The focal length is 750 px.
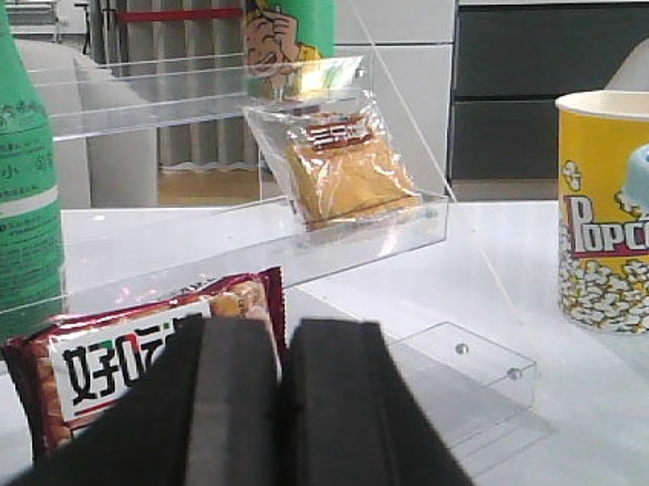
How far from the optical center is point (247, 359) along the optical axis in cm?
10.4

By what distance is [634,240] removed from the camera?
22.87 inches

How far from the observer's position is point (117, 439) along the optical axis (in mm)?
83

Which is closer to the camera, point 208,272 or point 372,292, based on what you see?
point 208,272

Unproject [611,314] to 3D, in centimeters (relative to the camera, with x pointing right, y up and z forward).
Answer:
(22.4, -5.5, 61.0)

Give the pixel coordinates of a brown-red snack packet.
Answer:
(135, 358)

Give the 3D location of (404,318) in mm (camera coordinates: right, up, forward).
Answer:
(68, -64, 646)

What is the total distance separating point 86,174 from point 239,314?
137.9 cm

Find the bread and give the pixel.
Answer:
[329, 164]

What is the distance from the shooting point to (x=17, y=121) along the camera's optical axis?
1.097 ft

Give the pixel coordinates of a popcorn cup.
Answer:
(631, 213)

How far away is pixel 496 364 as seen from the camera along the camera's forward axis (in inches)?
22.45

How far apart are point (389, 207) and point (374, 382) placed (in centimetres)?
40.7

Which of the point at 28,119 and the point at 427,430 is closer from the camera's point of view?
the point at 427,430

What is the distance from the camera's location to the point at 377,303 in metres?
0.675

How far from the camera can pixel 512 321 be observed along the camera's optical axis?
63.8cm

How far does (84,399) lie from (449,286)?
43.8cm

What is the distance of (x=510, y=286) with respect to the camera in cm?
71.2

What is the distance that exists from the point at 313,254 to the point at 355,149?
87mm
